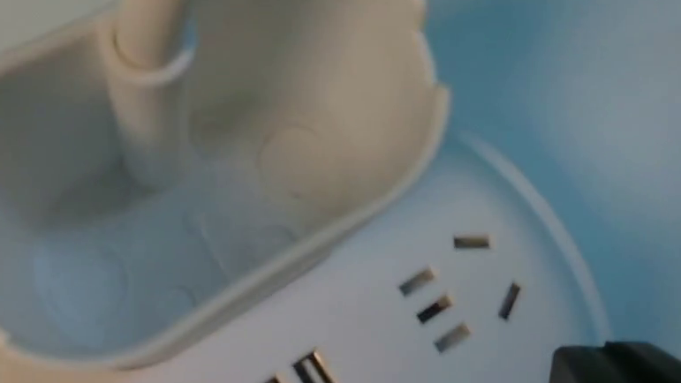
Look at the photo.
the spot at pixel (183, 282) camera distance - 14.8 cm
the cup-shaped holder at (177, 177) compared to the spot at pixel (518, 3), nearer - the cup-shaped holder at (177, 177)
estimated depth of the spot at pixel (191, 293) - 14.8 cm
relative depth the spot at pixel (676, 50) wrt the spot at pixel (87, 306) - 6.5 cm
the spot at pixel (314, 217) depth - 15.5 cm
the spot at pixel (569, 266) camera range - 16.0 cm
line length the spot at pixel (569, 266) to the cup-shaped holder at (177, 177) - 7.9 cm
